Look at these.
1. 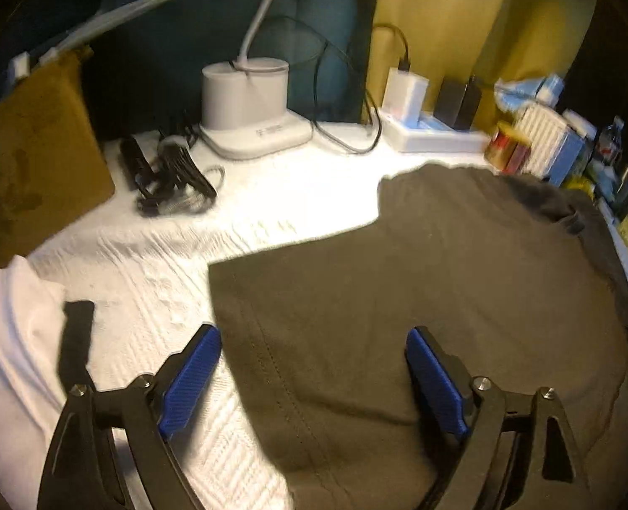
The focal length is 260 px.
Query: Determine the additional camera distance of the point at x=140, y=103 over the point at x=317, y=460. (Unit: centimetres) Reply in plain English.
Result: Approximately 11 cm.
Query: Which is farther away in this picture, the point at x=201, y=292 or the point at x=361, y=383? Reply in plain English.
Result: The farther one is the point at x=201, y=292.
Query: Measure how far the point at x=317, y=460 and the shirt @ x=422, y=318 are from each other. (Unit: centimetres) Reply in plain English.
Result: roughly 9 cm
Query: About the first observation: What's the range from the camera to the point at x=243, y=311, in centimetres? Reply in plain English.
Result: It's 12 cm away.
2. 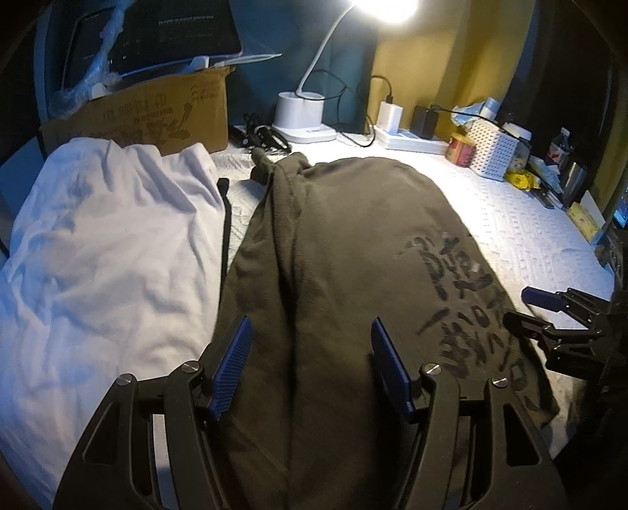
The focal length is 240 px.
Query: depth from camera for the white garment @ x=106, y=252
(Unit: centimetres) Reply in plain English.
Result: It's 13 cm away.
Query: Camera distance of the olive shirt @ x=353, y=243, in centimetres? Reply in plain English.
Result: Looks like 18 cm.
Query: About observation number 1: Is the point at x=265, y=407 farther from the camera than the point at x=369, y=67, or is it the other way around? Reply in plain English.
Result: The point at x=369, y=67 is further away.
